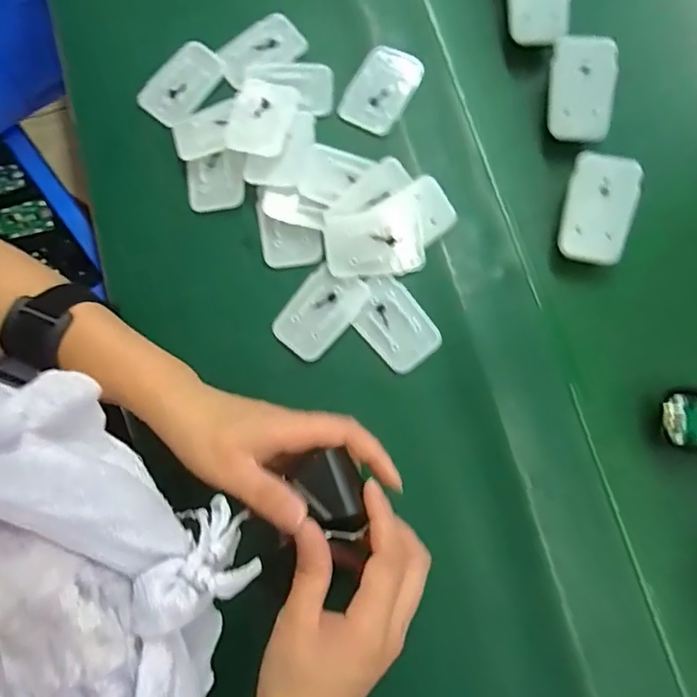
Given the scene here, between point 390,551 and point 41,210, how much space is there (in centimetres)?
49.2

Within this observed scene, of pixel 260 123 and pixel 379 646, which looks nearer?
pixel 379 646

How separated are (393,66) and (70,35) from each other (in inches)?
53.06

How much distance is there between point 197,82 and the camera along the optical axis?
16.66 inches

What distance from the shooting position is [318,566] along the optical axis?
0.287 metres

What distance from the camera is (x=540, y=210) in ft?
1.353

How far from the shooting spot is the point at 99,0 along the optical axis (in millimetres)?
1308

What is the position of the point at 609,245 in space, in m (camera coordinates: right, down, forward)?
(0.178, -0.070, 0.362)

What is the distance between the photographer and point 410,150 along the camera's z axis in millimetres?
406

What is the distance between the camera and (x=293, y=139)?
1.287 feet

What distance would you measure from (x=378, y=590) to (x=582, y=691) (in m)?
0.173

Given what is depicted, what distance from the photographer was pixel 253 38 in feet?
1.395

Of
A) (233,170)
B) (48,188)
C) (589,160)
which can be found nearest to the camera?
(589,160)

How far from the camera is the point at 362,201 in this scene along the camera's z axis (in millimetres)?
382

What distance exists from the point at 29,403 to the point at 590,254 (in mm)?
343

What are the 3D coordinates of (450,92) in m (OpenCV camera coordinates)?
(0.076, -0.191, 0.395)

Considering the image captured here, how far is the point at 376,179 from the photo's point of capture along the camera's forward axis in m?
0.383

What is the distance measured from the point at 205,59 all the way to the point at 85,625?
0.400 meters

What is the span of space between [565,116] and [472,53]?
115mm

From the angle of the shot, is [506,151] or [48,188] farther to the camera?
[48,188]

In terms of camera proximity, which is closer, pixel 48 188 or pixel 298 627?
pixel 298 627

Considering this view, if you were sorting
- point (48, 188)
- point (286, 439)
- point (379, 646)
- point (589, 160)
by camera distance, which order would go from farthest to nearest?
1. point (48, 188)
2. point (589, 160)
3. point (286, 439)
4. point (379, 646)

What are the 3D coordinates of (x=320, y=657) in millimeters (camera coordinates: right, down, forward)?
(-14, 155, 267)
